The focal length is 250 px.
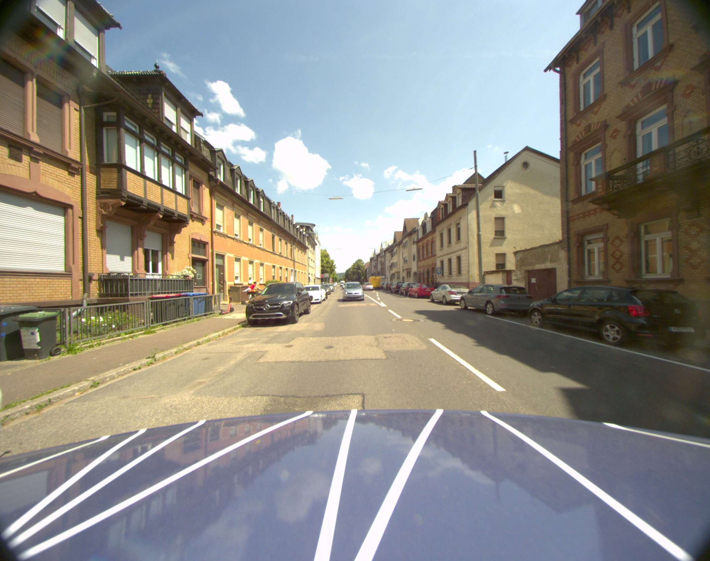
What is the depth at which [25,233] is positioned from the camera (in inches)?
274

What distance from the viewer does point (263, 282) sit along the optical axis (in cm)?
2397

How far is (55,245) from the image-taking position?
7.64 metres

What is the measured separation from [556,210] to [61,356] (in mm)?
30401

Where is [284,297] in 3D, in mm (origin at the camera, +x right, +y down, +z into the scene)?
(-2876, 690, 10291)

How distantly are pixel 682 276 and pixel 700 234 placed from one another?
4.13 feet

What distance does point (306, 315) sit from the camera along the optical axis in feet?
41.2

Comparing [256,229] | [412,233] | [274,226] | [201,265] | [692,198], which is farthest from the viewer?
[412,233]

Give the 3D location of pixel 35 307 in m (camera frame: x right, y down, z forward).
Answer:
(-8.75, 0.75, 6.92)

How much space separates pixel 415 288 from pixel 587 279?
13.9 metres

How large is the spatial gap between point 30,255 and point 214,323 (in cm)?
522

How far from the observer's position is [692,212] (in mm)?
7363

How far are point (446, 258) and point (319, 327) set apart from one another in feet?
72.2

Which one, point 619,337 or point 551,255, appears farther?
point 551,255

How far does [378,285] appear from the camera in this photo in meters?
53.3

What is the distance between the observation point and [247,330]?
30.7 ft

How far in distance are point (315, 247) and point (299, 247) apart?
18512mm

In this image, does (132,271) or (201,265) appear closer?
(132,271)

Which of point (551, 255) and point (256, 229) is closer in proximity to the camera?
point (551, 255)

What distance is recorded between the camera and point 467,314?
12599 millimetres

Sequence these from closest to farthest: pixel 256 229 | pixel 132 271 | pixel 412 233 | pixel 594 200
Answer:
pixel 594 200
pixel 132 271
pixel 256 229
pixel 412 233

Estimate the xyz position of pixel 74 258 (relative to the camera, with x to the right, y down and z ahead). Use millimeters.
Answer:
(-8775, -684, 7911)

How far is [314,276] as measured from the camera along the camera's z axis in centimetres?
5455
